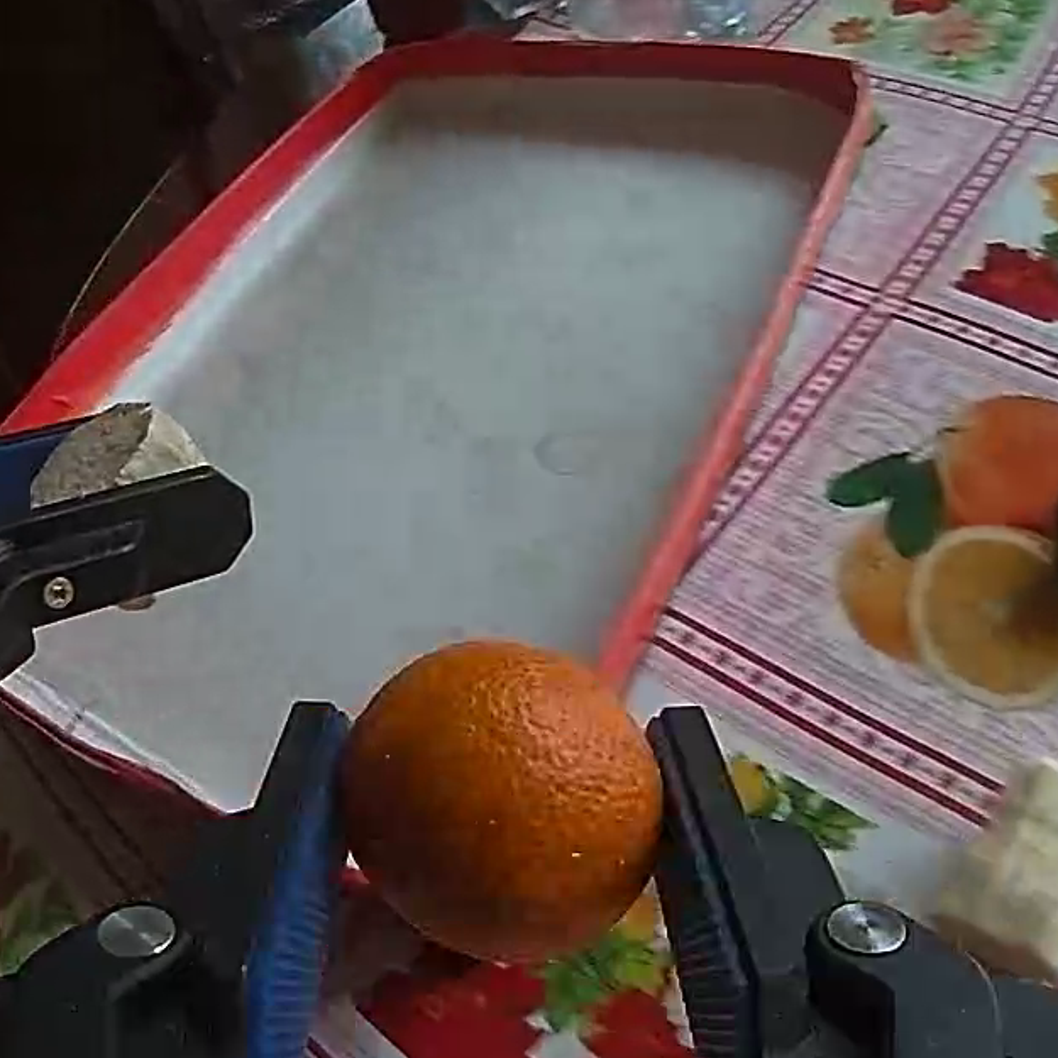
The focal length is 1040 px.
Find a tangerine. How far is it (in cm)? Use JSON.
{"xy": [496, 777], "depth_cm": 9.7}
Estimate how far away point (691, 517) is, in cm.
21.3
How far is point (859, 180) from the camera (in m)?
0.326
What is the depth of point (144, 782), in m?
0.199
